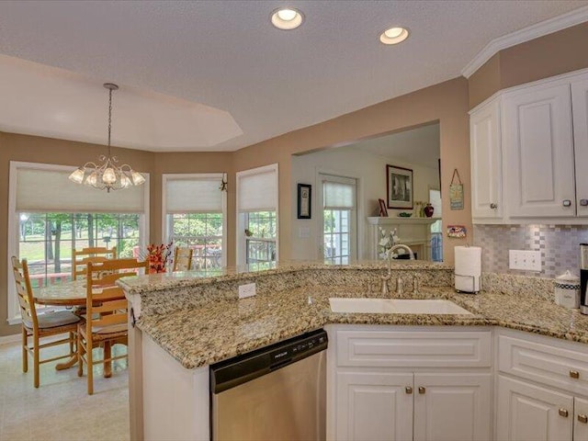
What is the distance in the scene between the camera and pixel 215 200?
4688 mm

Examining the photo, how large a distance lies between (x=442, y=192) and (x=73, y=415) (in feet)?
10.4

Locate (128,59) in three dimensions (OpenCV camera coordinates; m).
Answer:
(-1.07, -1.04, 2.03)

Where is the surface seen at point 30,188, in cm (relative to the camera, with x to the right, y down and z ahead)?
(-308, -37, 369)

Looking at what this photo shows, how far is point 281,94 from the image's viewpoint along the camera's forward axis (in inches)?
103

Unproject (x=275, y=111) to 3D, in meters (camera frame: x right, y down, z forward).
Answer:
(-0.18, -1.04, 3.02)

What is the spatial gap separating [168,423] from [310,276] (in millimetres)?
1297

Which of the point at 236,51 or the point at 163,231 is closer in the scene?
the point at 236,51

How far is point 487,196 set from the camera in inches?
79.0

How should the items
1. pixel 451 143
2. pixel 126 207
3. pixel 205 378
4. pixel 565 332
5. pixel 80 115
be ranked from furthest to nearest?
pixel 126 207 → pixel 80 115 → pixel 451 143 → pixel 565 332 → pixel 205 378

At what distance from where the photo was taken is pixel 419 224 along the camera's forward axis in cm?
556

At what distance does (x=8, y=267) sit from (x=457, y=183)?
4663mm

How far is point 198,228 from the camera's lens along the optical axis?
4730 mm

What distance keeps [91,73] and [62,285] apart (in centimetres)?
206

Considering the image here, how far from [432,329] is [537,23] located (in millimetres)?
1757

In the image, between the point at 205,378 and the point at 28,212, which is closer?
the point at 205,378

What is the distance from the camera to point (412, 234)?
5.42 m

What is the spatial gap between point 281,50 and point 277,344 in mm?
1693

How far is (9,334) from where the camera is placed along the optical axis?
3.58 meters

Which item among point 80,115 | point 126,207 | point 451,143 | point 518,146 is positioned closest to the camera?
point 518,146

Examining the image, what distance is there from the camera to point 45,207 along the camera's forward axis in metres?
3.76

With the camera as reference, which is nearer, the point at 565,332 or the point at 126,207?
the point at 565,332

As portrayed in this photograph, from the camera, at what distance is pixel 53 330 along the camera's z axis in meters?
2.77
